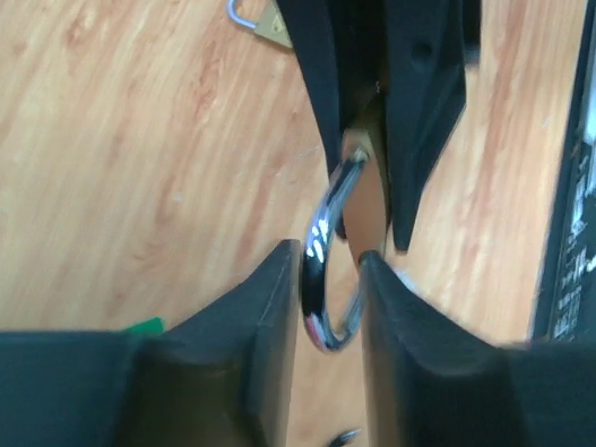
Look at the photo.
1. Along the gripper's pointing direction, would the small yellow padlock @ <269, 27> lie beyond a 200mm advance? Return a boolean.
true
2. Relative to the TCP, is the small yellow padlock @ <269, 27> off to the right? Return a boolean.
false
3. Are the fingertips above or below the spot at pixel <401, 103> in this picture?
below
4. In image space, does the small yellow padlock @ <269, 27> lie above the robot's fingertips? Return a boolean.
true
